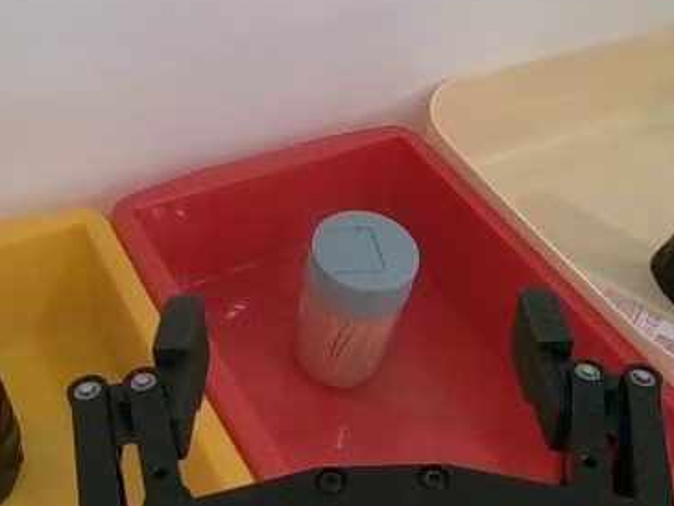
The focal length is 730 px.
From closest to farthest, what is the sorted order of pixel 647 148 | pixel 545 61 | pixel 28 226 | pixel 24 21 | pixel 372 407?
pixel 24 21
pixel 28 226
pixel 372 407
pixel 545 61
pixel 647 148

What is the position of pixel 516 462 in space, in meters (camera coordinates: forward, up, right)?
(0.369, -0.106, 0.091)

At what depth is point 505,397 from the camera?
39.4 cm

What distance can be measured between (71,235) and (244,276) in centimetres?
11.2

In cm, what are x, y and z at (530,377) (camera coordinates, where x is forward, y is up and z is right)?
(16.8, -2.9, 4.5)

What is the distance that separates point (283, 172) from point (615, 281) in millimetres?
248

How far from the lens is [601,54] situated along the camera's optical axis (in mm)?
545

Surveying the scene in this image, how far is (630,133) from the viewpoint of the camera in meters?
0.617

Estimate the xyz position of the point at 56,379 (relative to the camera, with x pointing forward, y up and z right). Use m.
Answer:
(0.350, -0.060, -0.134)

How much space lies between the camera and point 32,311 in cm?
35.1

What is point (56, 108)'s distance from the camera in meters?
0.321

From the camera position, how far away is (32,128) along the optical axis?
32.2 cm

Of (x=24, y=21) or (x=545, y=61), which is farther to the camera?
(x=545, y=61)

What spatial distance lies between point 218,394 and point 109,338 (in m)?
0.088

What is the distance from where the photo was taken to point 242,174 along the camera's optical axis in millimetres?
389

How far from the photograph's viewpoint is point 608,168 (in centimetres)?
57.9

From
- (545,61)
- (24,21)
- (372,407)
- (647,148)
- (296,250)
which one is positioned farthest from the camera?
(647,148)

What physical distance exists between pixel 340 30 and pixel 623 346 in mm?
216

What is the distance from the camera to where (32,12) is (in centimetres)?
28.6

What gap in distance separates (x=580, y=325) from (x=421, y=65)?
0.191 meters

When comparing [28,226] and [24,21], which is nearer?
[24,21]

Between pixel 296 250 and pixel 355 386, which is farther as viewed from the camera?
pixel 296 250

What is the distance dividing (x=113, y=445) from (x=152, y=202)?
0.231 meters
